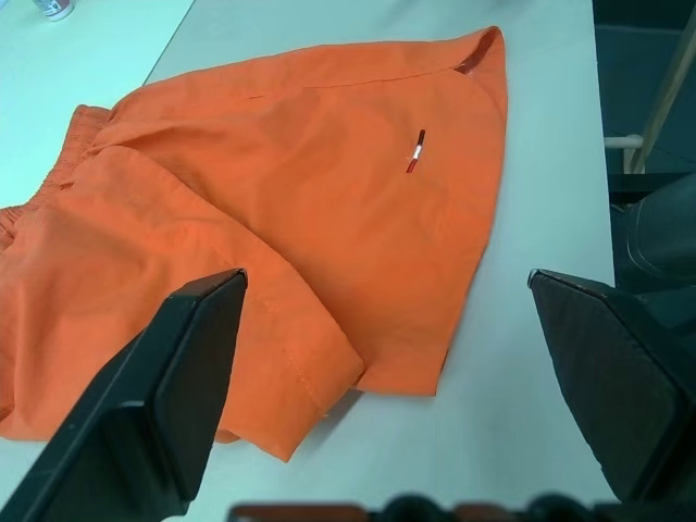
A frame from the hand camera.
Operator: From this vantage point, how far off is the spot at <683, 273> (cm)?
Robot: ~39.6 cm
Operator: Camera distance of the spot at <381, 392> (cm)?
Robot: ~18.5 cm
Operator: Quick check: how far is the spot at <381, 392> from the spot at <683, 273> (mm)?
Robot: ~370 mm
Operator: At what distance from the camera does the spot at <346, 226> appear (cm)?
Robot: ~23.2 cm
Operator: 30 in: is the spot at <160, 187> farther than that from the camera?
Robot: No
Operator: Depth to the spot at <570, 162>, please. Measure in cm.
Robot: ~22.5 cm
